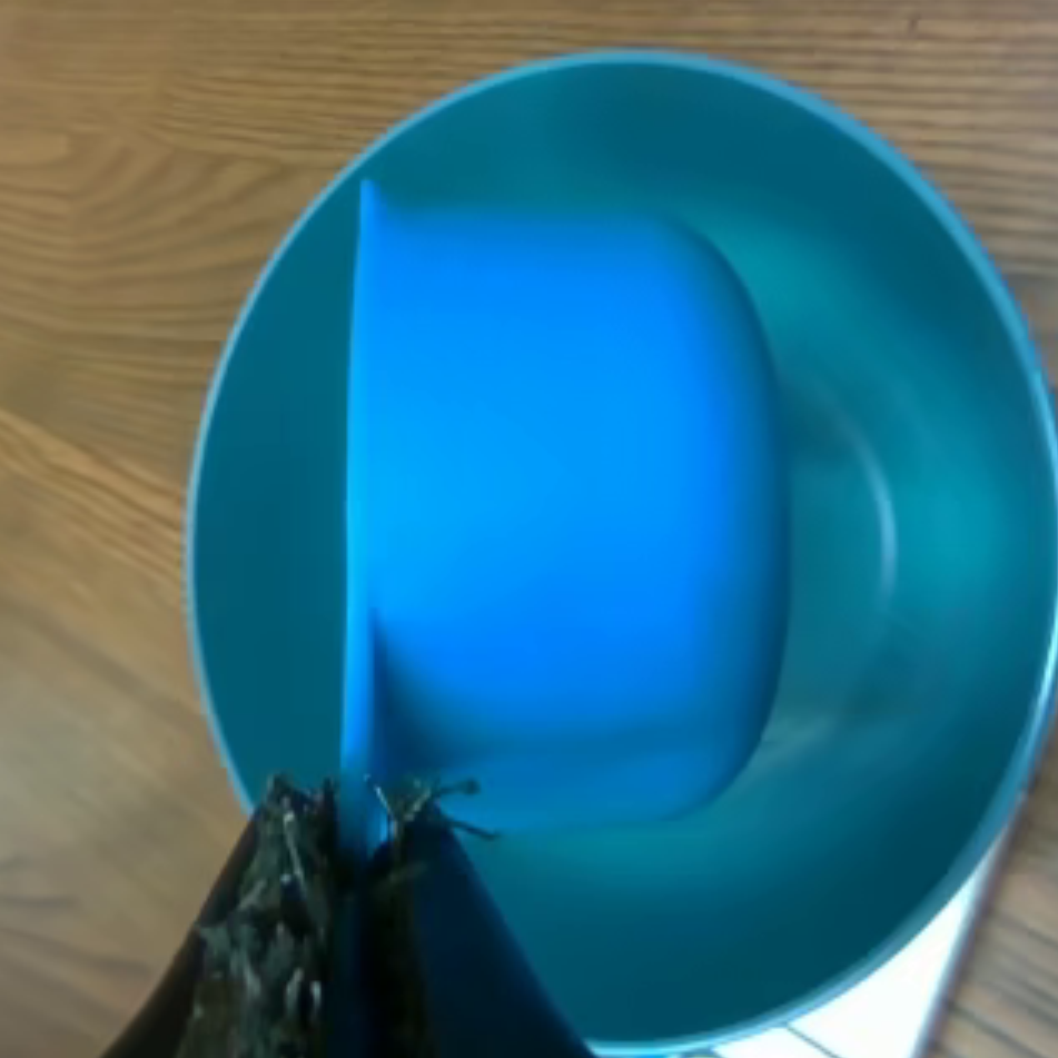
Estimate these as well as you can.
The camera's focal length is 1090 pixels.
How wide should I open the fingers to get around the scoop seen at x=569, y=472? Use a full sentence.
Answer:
The scoop seen at x=569, y=472 is approximately 4.6 cm in width.
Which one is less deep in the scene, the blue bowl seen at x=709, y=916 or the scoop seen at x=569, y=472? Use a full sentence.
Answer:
Between the blue bowl seen at x=709, y=916 and the scoop seen at x=569, y=472, the one more in the foreground is the scoop.
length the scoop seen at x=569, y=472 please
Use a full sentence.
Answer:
From one end to the other, the scoop seen at x=569, y=472 is roughly 6.9 cm.
